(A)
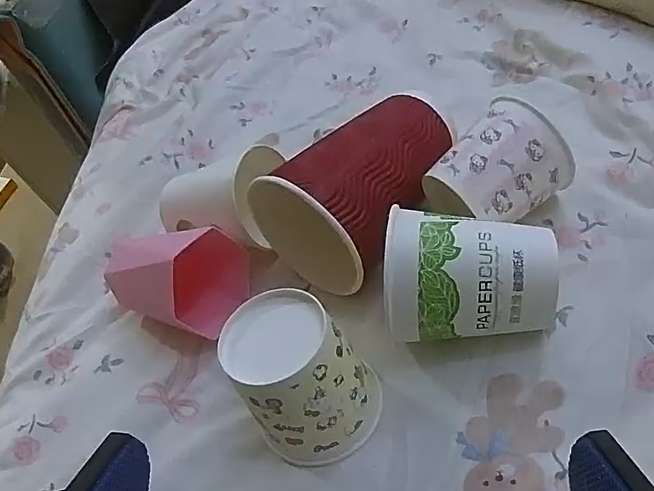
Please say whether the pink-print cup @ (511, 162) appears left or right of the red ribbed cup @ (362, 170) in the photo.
right
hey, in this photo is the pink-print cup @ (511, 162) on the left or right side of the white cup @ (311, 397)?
right
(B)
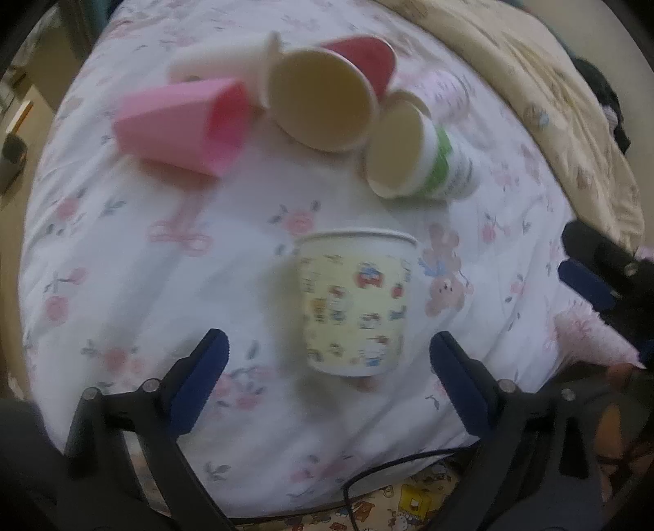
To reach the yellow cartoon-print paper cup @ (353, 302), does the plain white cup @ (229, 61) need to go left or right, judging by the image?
right
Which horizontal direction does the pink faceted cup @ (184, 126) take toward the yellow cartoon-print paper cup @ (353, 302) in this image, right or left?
right
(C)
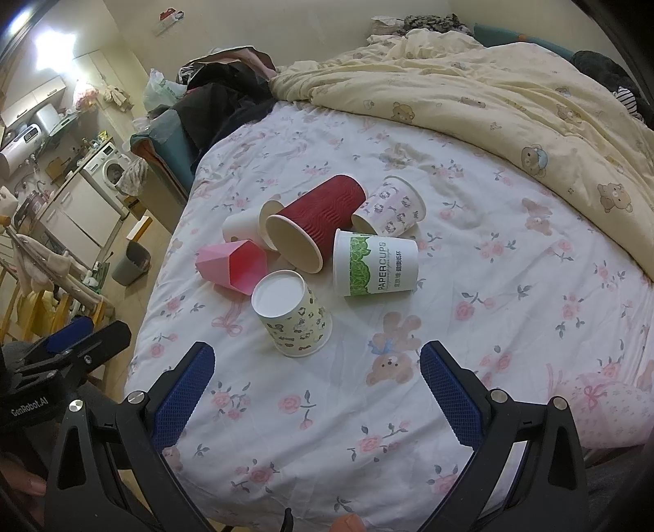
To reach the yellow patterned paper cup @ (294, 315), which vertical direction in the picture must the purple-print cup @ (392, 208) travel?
down
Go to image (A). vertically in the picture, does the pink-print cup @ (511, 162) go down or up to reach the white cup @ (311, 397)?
down
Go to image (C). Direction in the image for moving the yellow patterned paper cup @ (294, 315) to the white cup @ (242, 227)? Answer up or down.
up
